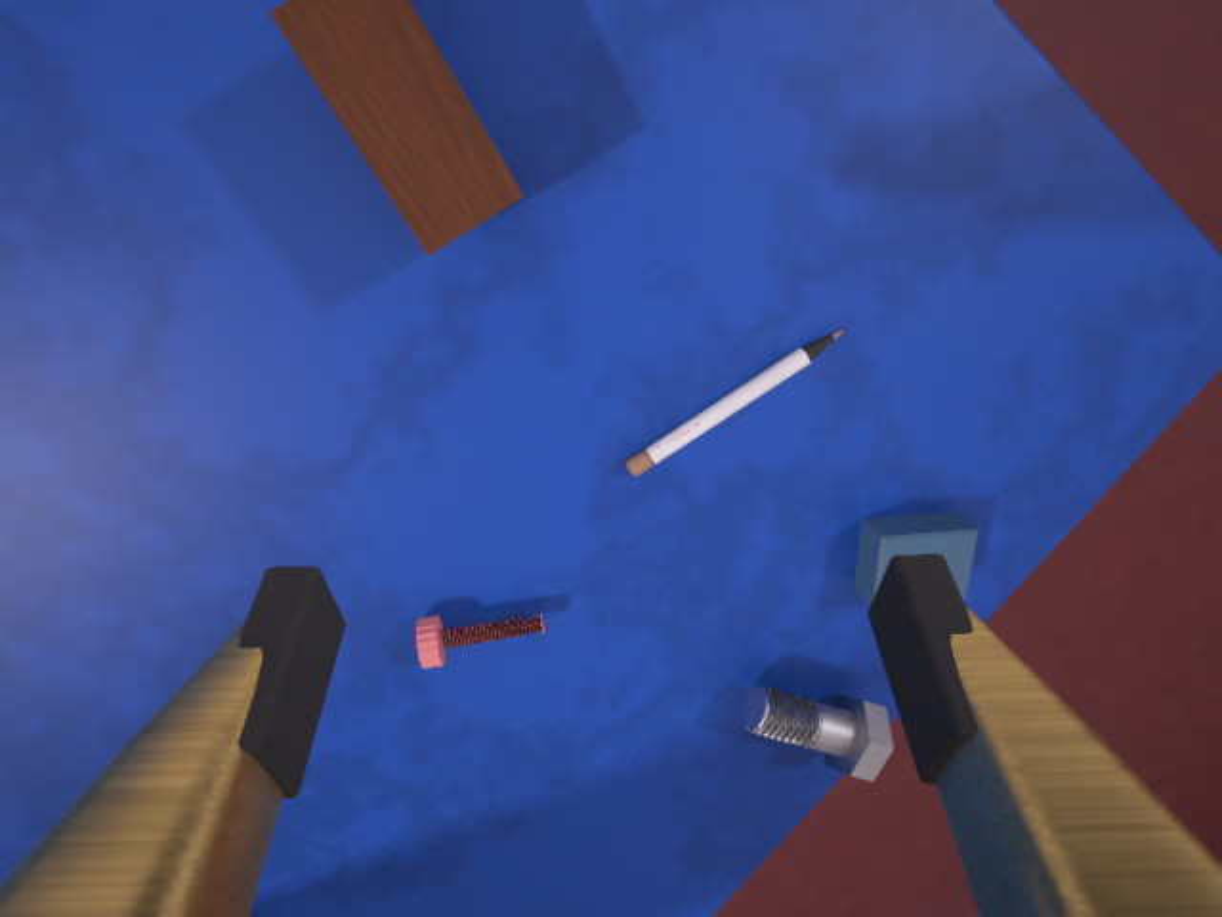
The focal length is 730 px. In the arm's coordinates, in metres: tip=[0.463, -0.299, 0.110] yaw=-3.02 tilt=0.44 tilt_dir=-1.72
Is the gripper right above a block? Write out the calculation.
Block: pixel (401, 111)
Where the gripper would land: (545, 361)
Offset right in the image ≈ -0.036 m
Offset up in the image ≈ 0.077 m
Image right, in the arm's axes = (cos(yaw), sin(yaw)) = (cos(-3.02), sin(-3.02)) = (-0.993, -0.121)
Image up, in the arm's axes = (-sin(yaw), cos(yaw)) = (0.121, -0.993)
Move = offset right * image right + offset up * image up = -0.036 * (-0.993, -0.121) + 0.077 * (0.121, -0.993) = (0.045, -0.072) m
Target = tip + move = (0.463, -0.299) + (0.045, -0.072) = (0.508, -0.371) m
Distance to move = sqrt(0.045^2 + (-0.072)^2) = 0.085 m
Lined up (within 0.02 m)? 0.085 >= 0.02, so no
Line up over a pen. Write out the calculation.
Pen: pixel (726, 405)
Where the gripper would land: (545, 361)
Offset right in the image ≈ 0.065 m
Offset up in the image ≈ -0.018 m
Image right, in the arm's axes = (cos(yaw), sin(yaw)) = (cos(-3.02), sin(-3.02)) = (-0.993, -0.121)
Image up, in the arm's axes = (-sin(yaw), cos(yaw)) = (0.121, -0.993)
Move = offset right * image right + offset up * image up = 0.065 * (-0.993, -0.121) + (-0.018) * (0.121, -0.993) = (-0.067, 0.010) m
Target = tip + move = (0.463, -0.299) + (-0.067, 0.010) = (0.396, -0.289) m
Distance to move = sqrt((-0.067)^2 + 0.010^2) = 0.068 m
Already lined up (within 0.02 m)? 0.068 >= 0.02, so no
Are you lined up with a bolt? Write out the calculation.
Bolt: pixel (443, 639)
Where the gripper would land: (545, 361)
Offset right in the image ≈ -0.045 m
Offset up in the image ≈ -0.103 m
Image right, in the arm's axes = (cos(yaw), sin(yaw)) = (cos(-3.02), sin(-3.02)) = (-0.993, -0.121)
Image up, in the arm's axes = (-sin(yaw), cos(yaw)) = (0.121, -0.993)
Move = offset right * image right + offset up * image up = -0.045 * (-0.993, -0.121) + (-0.103) * (0.121, -0.993) = (0.032, 0.108) m
Target = tip + move = (0.463, -0.299) + (0.032, 0.108) = (0.495, -0.191) m
Distance to move = sqrt(0.032^2 + 0.108^2) = 0.113 m
Lined up (within 0.02 m)? 0.113 >= 0.02, so no
